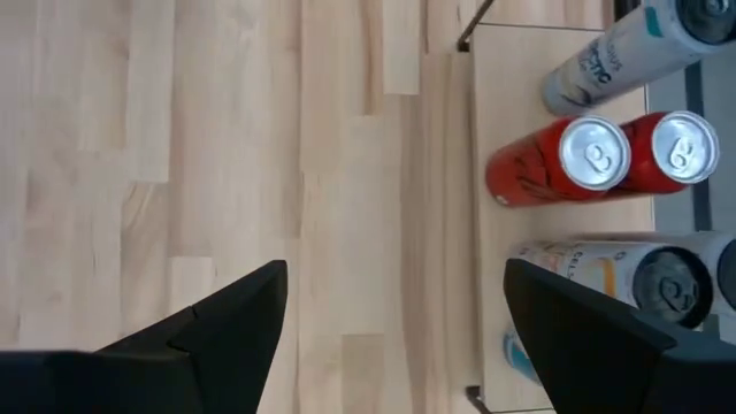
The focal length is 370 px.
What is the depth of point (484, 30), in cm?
39.6
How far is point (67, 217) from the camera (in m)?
0.38
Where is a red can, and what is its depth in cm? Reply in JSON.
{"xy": [673, 138], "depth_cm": 27.5}
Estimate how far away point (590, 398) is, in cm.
7.2
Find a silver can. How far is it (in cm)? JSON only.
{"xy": [648, 274], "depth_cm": 23.2}
